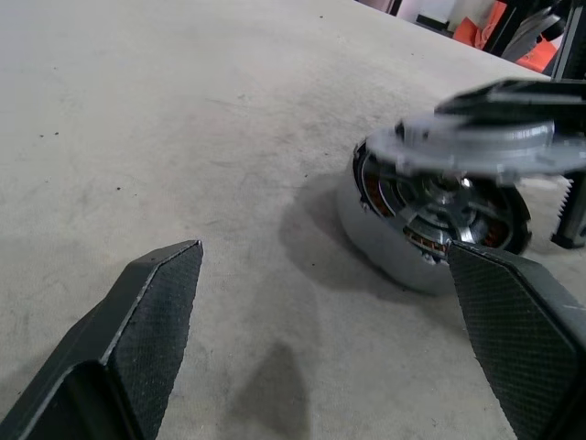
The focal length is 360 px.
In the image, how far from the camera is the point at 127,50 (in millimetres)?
269

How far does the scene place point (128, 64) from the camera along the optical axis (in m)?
0.253

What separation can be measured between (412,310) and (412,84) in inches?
10.57

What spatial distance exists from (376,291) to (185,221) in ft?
0.294

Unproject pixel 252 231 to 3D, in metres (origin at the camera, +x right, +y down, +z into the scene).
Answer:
(-0.019, 0.004, 0.164)

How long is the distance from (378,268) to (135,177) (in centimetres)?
12.4

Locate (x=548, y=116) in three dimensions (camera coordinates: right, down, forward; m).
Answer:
(0.092, -0.039, 0.128)

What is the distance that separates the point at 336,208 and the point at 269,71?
0.548 feet

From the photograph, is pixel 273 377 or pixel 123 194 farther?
pixel 123 194

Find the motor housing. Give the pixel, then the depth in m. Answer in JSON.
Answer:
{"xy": [430, 215], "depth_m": 0.156}

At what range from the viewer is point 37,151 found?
6.76 inches

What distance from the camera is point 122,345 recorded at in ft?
0.196

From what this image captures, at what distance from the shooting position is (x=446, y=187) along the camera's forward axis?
0.548 feet

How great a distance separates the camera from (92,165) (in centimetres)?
17.3

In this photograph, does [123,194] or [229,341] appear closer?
[229,341]

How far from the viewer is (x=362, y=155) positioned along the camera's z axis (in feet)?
0.575

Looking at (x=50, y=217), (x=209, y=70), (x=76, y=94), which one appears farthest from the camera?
(x=209, y=70)

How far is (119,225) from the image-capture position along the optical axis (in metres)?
0.151
